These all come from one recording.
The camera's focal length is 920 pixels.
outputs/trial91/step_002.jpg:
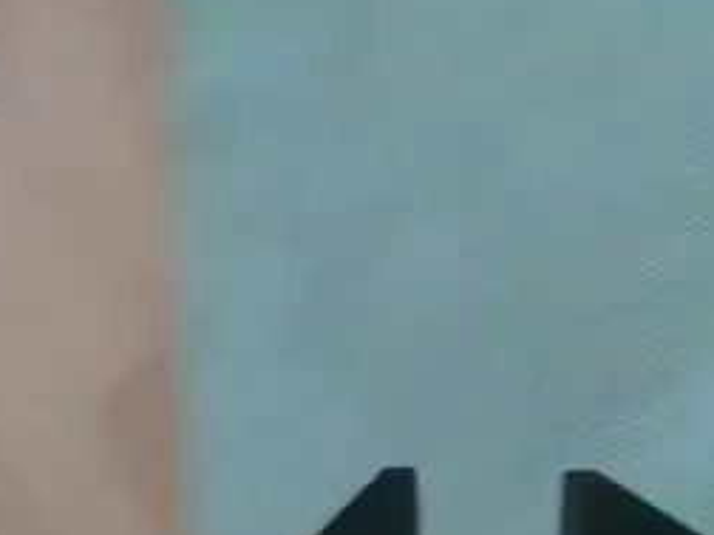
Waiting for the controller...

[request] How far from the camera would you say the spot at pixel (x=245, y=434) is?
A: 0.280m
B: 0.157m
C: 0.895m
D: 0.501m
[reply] A
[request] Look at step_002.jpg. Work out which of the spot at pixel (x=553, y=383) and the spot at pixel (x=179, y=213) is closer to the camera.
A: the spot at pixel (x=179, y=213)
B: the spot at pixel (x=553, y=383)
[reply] B
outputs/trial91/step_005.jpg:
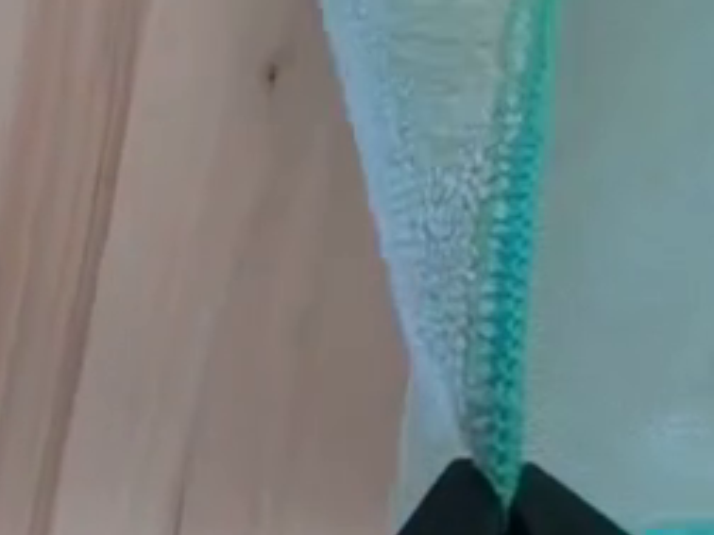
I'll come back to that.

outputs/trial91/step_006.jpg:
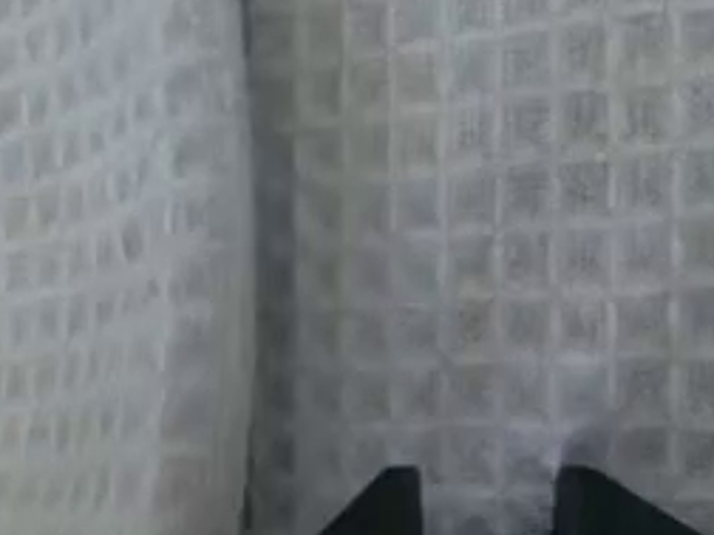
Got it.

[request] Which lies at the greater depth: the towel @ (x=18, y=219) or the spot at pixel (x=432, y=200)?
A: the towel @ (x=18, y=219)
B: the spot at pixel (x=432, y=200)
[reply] A
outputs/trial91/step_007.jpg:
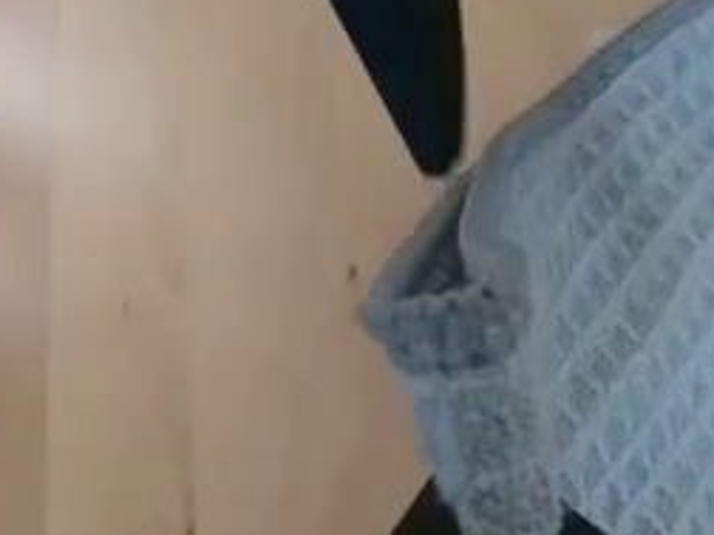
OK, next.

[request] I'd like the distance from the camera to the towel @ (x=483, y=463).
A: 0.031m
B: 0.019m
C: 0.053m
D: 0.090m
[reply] D
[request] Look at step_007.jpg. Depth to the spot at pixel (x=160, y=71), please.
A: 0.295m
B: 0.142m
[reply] A
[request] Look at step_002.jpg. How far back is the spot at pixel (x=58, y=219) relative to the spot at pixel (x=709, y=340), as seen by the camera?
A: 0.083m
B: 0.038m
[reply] A
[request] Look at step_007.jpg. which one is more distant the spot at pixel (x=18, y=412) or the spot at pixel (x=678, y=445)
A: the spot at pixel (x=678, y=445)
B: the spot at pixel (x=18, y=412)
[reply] B
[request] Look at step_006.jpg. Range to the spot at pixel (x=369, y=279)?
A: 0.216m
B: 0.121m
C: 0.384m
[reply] B
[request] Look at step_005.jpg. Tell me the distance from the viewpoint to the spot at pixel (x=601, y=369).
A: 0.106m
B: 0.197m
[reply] B
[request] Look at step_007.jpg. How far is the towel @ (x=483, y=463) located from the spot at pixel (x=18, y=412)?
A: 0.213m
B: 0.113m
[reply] A
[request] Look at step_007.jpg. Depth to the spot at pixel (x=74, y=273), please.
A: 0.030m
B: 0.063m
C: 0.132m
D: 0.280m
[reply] D
